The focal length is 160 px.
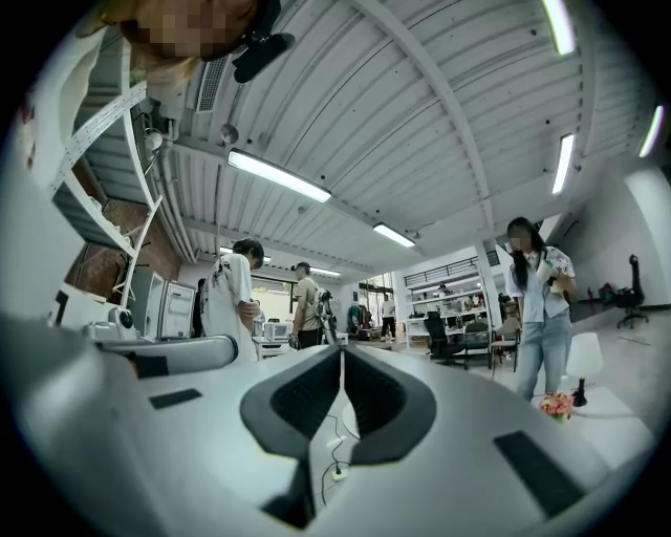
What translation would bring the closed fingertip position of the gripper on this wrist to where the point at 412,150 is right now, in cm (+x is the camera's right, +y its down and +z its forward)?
(92.8, -149.4, 149.6)

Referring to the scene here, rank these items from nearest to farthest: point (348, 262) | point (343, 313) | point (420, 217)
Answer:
point (420, 217), point (348, 262), point (343, 313)

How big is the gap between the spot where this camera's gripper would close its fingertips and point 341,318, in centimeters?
618.9

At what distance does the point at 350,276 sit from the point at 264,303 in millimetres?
3201

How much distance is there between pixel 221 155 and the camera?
4.676ft

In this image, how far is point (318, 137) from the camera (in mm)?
1500

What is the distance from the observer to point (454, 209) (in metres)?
2.571

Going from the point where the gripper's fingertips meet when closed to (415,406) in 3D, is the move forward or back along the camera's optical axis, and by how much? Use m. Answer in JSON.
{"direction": "back", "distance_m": 0.046}

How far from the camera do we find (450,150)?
59.18 inches

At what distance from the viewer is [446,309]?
325.5 centimetres

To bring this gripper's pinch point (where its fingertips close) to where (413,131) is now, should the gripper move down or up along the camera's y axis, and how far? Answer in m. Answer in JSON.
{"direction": "up", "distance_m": 1.578}

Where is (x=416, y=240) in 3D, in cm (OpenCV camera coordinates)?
(200.3, -66.2, 378.0)

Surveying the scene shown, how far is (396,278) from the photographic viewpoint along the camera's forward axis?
237.44 inches

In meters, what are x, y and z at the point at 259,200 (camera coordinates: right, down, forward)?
(-1.336, -1.116, 2.416)

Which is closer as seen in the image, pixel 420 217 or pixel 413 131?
pixel 413 131

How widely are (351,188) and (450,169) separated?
1492 mm

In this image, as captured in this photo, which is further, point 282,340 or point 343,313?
point 343,313

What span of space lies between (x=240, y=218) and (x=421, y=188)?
3335 millimetres

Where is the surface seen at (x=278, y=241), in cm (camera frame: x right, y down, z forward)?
(-147.7, -61.3, 374.1)

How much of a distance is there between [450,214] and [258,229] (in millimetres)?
4025

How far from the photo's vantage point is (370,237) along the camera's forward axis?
143.48 inches

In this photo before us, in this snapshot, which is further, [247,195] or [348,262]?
[348,262]

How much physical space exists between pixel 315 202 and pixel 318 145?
3.416 feet

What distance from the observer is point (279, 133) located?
1.406 m

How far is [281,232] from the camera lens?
10.988 feet

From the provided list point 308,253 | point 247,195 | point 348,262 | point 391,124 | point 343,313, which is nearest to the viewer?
point 391,124

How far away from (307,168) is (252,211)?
1431mm
